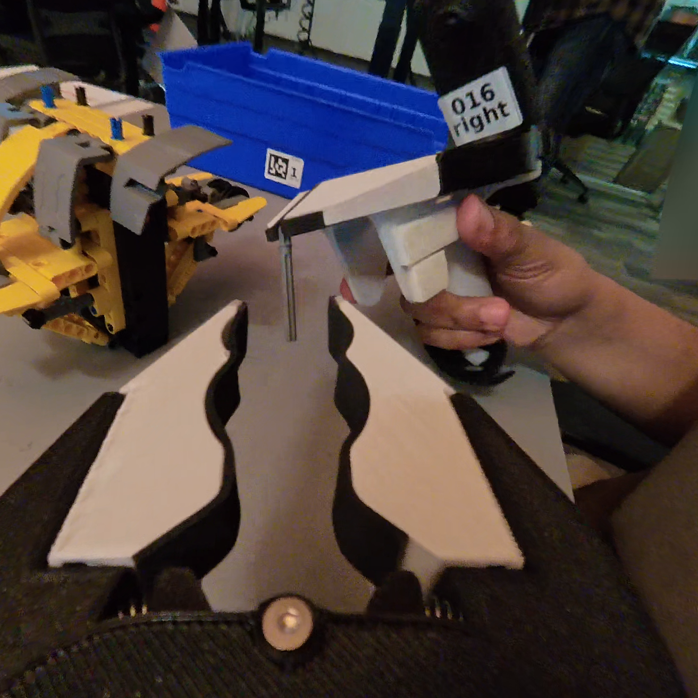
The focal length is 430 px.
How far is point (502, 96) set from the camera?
0.236 m

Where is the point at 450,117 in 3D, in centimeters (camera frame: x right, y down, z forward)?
(5.5, -13.3, 25.7)

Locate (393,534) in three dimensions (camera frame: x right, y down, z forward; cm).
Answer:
(0.6, 2.9, 6.8)

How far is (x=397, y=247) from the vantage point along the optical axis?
7.27 inches

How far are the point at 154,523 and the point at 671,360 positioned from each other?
0.990 feet

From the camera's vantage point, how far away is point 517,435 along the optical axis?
11.11 inches

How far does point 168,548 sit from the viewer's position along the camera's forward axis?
61mm

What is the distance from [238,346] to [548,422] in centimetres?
24.6

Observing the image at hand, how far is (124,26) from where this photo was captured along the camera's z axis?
2.121 metres

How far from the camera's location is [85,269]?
0.597 ft

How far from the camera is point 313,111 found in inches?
15.59

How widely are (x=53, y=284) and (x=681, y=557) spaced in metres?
0.301

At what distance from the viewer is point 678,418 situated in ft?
0.994

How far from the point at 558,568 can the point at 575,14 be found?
1.803 metres

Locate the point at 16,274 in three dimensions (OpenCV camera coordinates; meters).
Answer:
(-0.142, -0.032, 0.164)

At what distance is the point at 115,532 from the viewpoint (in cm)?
6.2
